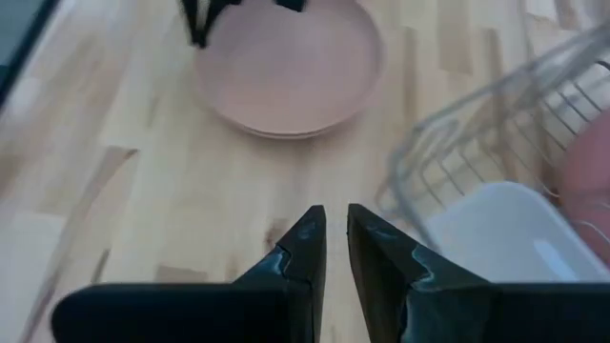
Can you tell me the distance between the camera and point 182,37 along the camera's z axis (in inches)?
14.09

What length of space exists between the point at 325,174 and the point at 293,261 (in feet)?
0.832

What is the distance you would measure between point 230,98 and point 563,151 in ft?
1.274

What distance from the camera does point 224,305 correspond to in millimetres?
34

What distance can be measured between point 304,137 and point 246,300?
287mm

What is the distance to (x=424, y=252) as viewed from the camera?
70 mm

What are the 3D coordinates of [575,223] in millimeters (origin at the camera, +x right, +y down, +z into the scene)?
(275, 55, 309)

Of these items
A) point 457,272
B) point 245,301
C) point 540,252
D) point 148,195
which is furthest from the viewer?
point 148,195

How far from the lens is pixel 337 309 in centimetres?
27.8

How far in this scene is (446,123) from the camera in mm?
355

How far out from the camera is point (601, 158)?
27.7 centimetres

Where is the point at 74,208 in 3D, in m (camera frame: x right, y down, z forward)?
(-0.209, 0.036, 0.279)

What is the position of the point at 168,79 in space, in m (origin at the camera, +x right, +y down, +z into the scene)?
(-0.148, -0.098, 0.336)

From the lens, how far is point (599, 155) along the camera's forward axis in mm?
278

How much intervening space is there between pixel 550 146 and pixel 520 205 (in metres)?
0.262

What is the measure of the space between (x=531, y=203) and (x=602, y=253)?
0.222 meters

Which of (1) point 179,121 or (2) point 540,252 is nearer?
(2) point 540,252

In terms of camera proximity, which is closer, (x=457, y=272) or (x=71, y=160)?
(x=457, y=272)

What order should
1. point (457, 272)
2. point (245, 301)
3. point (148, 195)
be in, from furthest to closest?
point (148, 195), point (457, 272), point (245, 301)

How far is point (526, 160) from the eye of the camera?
0.349 metres

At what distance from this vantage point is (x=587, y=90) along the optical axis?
1.287 ft

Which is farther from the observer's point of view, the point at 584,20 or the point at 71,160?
the point at 584,20

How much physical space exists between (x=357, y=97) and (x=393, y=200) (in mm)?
113
